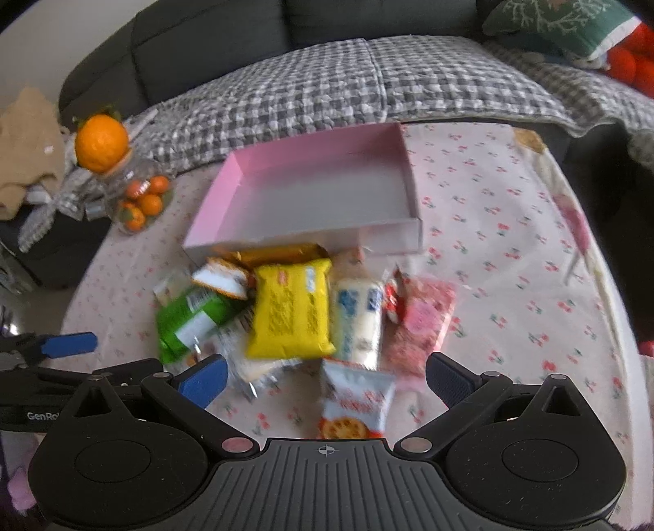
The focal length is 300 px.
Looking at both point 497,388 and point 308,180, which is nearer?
point 497,388

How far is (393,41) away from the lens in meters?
0.604

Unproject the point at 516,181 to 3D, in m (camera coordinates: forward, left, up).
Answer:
(0.311, -0.234, 0.125)

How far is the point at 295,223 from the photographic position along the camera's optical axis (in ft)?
1.158

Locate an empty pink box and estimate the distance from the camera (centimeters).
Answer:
[319, 196], 37.1 centimeters

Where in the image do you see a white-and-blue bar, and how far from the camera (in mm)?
[358, 323], 219 mm

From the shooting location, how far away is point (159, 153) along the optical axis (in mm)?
491

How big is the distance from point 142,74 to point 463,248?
1184 millimetres

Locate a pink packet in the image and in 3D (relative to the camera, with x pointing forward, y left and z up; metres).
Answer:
(423,319), at (0.220, -0.072, -0.028)

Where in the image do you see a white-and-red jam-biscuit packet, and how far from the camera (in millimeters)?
(356, 409), 188 millimeters

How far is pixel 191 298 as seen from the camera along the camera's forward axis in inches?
10.68

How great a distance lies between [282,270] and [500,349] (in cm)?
18.9

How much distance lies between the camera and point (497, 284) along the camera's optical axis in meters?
0.246

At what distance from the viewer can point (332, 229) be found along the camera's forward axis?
0.269 meters

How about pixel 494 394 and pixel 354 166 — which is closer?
pixel 494 394

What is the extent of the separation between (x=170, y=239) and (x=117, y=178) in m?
0.153

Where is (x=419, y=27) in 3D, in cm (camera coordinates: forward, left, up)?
(59.6, -25.3, 70.7)

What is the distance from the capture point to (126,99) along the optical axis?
0.812m

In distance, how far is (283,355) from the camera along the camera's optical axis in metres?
0.211

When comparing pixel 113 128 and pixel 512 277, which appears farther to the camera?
pixel 113 128

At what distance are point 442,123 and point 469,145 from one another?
0.057m

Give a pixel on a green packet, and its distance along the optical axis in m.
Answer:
(192,319), 0.263 m

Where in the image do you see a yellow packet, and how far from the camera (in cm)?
[292,311], 22.0 cm
